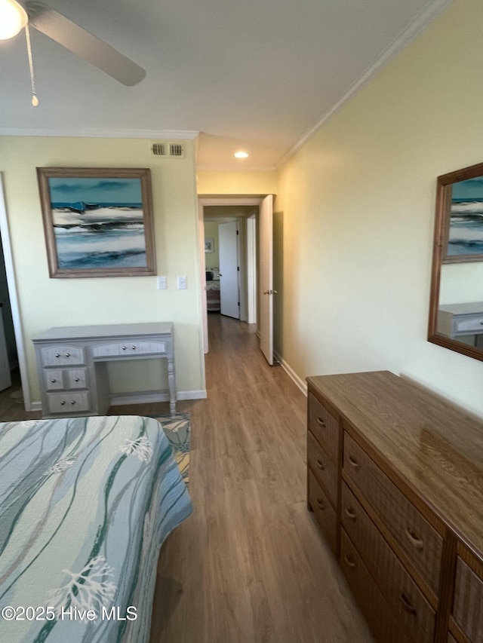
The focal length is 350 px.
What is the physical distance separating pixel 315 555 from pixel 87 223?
9.50ft

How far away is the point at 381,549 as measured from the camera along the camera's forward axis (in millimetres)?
1149

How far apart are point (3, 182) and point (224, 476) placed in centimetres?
294

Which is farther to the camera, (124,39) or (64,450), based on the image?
(124,39)

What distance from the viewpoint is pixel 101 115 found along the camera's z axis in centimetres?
257

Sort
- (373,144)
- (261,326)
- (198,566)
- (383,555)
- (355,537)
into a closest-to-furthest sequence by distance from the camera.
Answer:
(383,555)
(355,537)
(198,566)
(373,144)
(261,326)

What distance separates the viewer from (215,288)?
852 cm

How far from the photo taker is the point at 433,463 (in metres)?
1.05

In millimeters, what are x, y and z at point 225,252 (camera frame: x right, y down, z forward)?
(-357, -1510, 7672)

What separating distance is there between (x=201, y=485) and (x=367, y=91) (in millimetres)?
2575

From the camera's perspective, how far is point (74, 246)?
303cm

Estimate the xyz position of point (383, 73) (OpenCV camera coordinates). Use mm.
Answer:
(760, -1333, 1873)

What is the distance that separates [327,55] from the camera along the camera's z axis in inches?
71.7

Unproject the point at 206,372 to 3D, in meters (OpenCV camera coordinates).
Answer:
(-0.43, 0.63, 4.27)

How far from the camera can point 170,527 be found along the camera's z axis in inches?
61.2

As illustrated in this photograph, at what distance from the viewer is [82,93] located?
2209 mm

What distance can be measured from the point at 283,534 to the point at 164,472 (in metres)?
0.74

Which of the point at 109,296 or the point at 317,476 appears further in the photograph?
the point at 109,296

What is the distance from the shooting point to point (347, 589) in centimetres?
150

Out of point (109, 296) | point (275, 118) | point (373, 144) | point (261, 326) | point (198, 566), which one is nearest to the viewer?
point (198, 566)

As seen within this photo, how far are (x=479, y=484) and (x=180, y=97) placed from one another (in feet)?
8.37

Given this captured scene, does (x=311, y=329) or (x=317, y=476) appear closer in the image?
(x=317, y=476)

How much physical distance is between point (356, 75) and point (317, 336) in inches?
74.8
